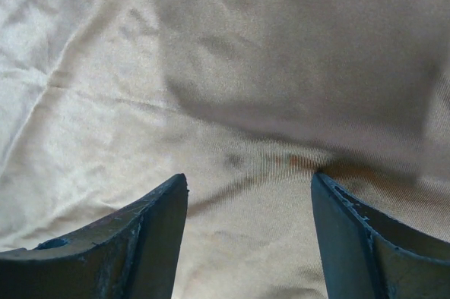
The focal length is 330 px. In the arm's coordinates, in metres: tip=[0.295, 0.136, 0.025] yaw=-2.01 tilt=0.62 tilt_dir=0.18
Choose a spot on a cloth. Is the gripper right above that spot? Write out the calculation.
Cloth: at (241, 68)
Spot straight below the gripper: (259, 168)
Gap right in the image ≈ -0.009 m
Gap up in the image ≈ 0.048 m
Image right, in the arm's axes = (cos(yaw), sin(yaw)) = (cos(-2.01), sin(-2.01)) = (-0.425, -0.905)
Image up, in the arm's axes = (-sin(yaw), cos(yaw)) = (0.905, -0.425)
Move = gap right × image right + gap up × image up = -0.009 × (-0.425, -0.905) + 0.048 × (0.905, -0.425) = (0.047, -0.012) m
New position = tip + move = (0.295, 0.136) + (0.047, -0.012) = (0.342, 0.124) m
Distance to move = √(0.047² + (-0.012)²) = 0.049 m
Lined up (within 0.02 m)? 0.049 ≥ 0.02, so no
